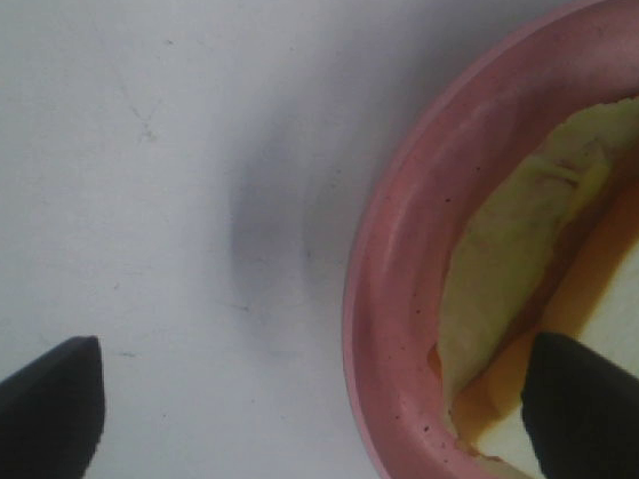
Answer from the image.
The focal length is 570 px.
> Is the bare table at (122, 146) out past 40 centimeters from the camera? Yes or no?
no
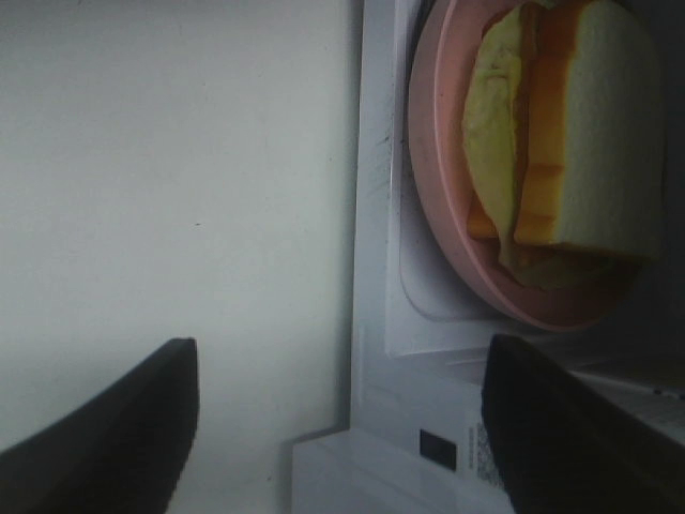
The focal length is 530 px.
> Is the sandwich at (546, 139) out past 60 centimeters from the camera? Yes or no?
no
